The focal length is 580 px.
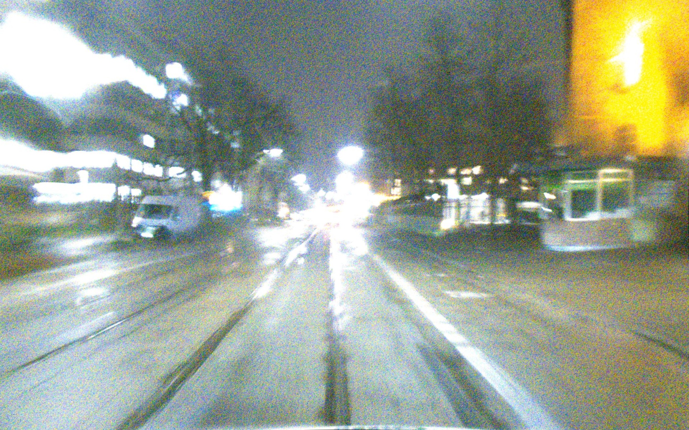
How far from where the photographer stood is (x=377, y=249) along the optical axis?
85.3ft

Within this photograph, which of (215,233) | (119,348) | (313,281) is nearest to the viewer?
(119,348)

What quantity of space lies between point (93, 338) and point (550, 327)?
19.7 ft

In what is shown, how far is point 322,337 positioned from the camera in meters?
7.36

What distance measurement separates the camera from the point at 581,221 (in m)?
20.6

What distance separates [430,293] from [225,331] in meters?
4.76

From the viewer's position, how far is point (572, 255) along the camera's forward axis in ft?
67.9

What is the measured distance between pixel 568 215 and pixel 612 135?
489cm

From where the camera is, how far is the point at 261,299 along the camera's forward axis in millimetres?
10661

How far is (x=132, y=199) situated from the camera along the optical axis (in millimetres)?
52179

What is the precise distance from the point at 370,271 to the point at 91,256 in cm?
1127

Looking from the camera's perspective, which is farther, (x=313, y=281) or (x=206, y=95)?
(x=206, y=95)

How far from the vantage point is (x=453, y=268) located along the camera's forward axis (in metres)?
16.6

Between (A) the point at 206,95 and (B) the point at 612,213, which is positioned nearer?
(B) the point at 612,213

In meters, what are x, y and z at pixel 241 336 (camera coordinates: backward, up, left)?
(-7.30, -1.50, 1.37)

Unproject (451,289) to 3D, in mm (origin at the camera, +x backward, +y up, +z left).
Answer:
(-11812, -1521, -2064)

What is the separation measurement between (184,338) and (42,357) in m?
1.56

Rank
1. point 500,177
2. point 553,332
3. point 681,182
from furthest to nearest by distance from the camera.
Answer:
point 500,177 → point 681,182 → point 553,332

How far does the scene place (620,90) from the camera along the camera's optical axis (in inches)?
916

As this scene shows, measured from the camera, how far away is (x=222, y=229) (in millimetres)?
45447

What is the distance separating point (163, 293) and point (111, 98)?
5228cm

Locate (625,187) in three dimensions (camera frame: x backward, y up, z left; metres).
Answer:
(-20.51, 0.80, -9.75)

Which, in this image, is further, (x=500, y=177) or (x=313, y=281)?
(x=500, y=177)
